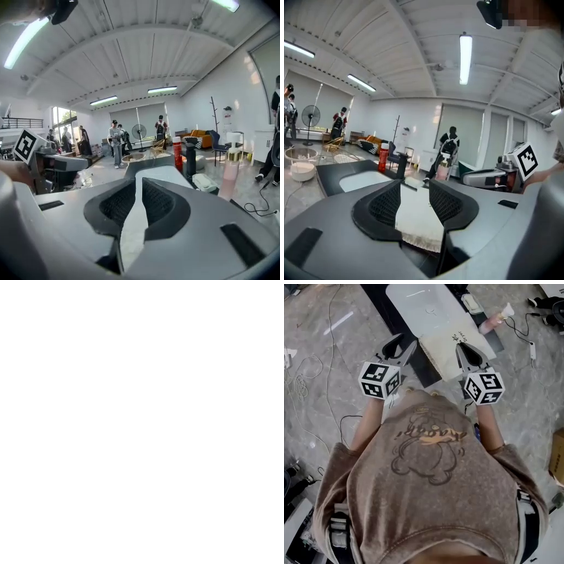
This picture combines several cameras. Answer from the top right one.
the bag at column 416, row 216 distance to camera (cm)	26.9
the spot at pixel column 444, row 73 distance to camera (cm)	197.4
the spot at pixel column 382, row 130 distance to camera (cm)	370.0
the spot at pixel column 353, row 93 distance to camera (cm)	304.5
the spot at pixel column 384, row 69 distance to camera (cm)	197.6
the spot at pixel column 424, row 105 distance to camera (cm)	328.3
